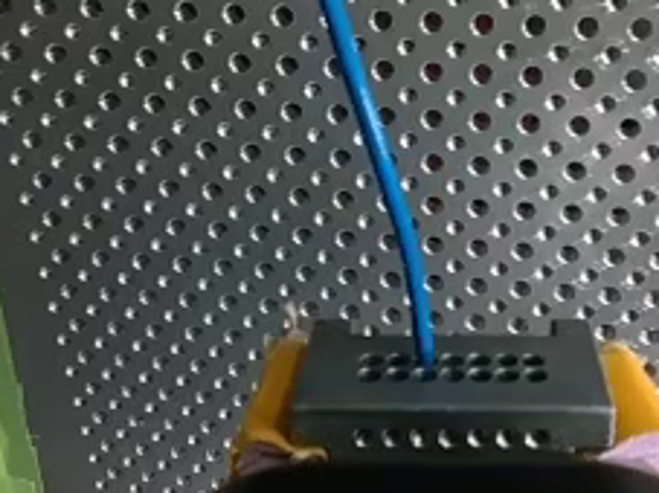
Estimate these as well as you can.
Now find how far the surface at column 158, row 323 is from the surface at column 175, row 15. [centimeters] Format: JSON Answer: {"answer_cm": 15.8}
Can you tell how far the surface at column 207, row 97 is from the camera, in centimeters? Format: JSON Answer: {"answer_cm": 38.0}
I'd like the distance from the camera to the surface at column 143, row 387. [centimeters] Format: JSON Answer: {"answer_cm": 47.3}
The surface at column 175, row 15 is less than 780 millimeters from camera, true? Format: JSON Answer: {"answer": true}
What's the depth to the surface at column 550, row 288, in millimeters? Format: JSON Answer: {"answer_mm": 385}
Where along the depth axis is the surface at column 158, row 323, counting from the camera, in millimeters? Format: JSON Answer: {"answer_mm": 449}
